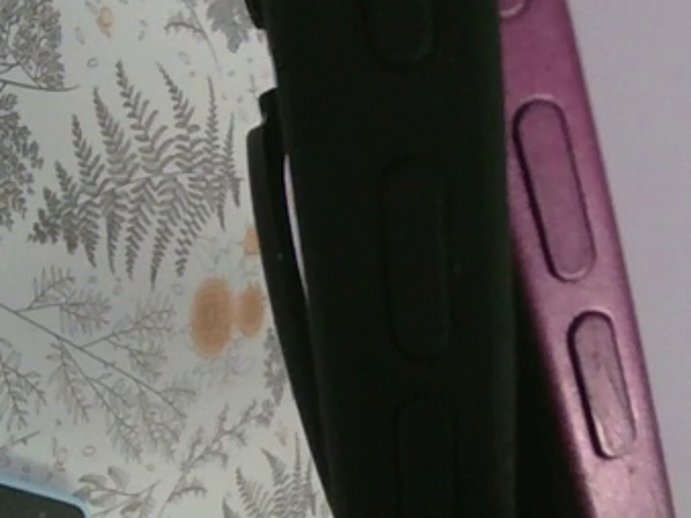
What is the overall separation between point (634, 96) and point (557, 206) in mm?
714

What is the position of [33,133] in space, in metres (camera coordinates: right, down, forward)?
(-0.116, -0.047, 0.340)

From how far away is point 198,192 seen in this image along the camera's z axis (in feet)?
1.467

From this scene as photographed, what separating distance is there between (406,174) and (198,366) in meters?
0.418

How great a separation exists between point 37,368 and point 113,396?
49mm

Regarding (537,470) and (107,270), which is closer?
(537,470)

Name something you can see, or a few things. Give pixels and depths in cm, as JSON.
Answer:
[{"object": "black phone case", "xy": [400, 196], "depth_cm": 4.9}, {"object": "purple phone", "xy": [559, 257], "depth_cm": 5.5}]

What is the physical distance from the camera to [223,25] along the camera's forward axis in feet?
1.504

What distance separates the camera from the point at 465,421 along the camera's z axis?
0.054 m

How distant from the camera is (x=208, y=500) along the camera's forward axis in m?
0.469

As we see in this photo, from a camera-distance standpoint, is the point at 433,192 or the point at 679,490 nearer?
the point at 433,192

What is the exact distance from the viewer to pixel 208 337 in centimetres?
46.1

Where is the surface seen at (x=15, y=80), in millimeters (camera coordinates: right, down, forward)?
(-119, -65, 331)

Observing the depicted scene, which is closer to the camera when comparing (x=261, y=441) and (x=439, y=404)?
(x=439, y=404)

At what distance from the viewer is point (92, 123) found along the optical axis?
1.215ft

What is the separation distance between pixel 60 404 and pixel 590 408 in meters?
0.333

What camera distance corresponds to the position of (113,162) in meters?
0.384

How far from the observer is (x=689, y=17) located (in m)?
0.699
